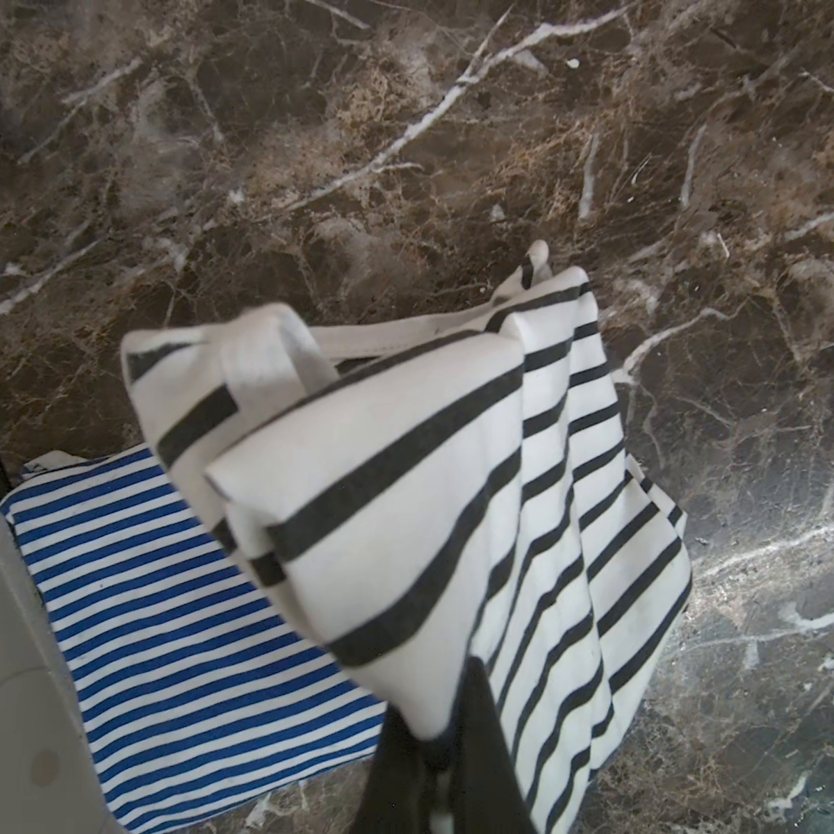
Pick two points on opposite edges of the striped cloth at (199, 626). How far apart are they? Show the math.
True span ≈ 16.4 cm
Endpoints: (134, 448), (260, 793)
Span in pixels = sqrt((260 - 134)^2 + (793 - 448)^2) = 367 px
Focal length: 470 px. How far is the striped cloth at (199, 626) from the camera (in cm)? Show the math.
Distance = focal length * true span / span in pixels = 470 * 16.4 / 367 = 21.0 cm
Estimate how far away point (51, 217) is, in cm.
24.7
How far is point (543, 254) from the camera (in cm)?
24.0
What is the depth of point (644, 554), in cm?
20.7
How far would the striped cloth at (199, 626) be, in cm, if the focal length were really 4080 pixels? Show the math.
Distance = focal length * true span / span in pixels = 4080 * 16.4 / 367 = 182.3 cm
